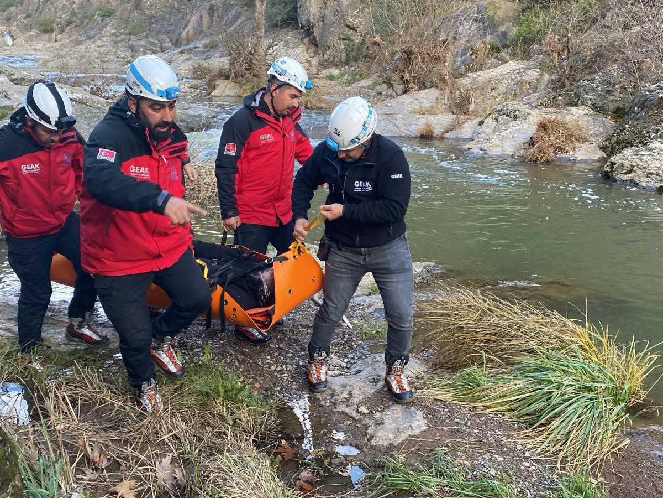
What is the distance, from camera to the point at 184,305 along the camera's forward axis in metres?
3.64

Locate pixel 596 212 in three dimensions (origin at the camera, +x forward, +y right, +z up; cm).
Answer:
(924, 392, 53)

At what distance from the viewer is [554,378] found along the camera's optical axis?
3.74 metres

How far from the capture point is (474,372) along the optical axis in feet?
13.2

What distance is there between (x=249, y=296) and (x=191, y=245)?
24.7 inches

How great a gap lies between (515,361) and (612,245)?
4.28m

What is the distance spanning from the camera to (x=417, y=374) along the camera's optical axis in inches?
167

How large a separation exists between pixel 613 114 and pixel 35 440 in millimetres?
14202

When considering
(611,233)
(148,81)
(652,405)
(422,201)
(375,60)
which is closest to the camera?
(148,81)

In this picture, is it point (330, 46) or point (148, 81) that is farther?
point (330, 46)

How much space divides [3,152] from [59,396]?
1619 millimetres

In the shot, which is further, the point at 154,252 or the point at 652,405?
the point at 652,405

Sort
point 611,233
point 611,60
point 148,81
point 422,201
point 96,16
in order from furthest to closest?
point 96,16 > point 611,60 > point 422,201 > point 611,233 > point 148,81

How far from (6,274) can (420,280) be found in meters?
4.33

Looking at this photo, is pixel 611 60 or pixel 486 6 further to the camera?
pixel 486 6

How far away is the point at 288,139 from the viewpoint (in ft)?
15.4

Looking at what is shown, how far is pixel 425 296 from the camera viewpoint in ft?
19.5

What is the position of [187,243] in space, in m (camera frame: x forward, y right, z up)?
(3.67, -0.87, 0.03)

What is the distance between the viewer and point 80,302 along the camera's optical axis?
441 cm

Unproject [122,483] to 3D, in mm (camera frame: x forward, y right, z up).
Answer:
(2832, -969, -1087)

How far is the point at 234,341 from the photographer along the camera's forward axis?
462 cm

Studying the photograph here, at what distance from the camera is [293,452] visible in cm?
344

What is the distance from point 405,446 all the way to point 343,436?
1.28ft
